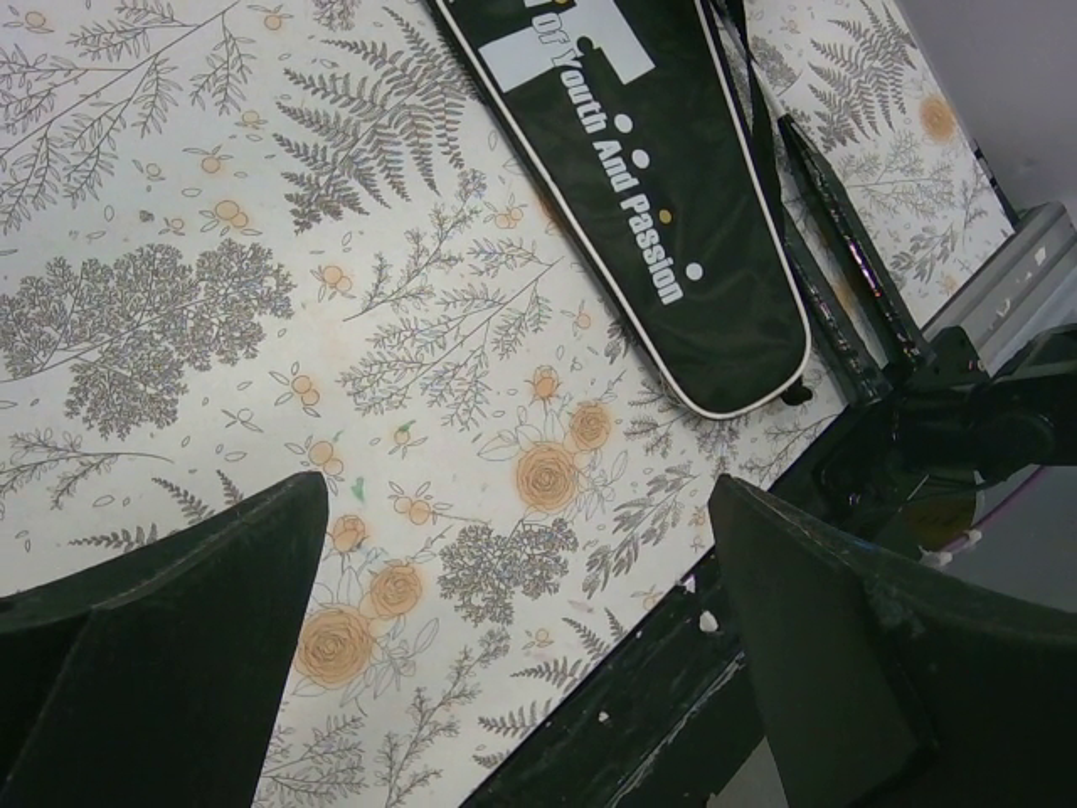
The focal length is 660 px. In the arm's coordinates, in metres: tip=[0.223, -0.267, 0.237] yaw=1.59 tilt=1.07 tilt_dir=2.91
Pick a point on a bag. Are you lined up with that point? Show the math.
Bag: at (608, 93)
Where the gripper would land if lowered straight down: (355, 495)
Offset right in the picture ≈ 0.137 m
Offset up in the picture ≈ 0.244 m
Picture right, in the arm's axes = (cos(yaw), sin(yaw)) = (cos(1.59), sin(1.59)) = (-0.019, 1.000)
Picture up, in the arm's axes = (-sin(yaw), cos(yaw)) = (-1.000, -0.019)
Move = offset right * picture right + offset up * picture up = 0.137 * (-0.019, 1.000) + 0.244 * (-1.000, -0.019) = (-0.247, 0.132) m
Goal = tip + move = (0.223, -0.267) + (-0.247, 0.132) = (-0.024, -0.135) m
Length of the move = sqrt((-0.247)^2 + 0.132^2) = 0.280 m
Lined up (within 0.02 m)? 0.280 >= 0.02, so no
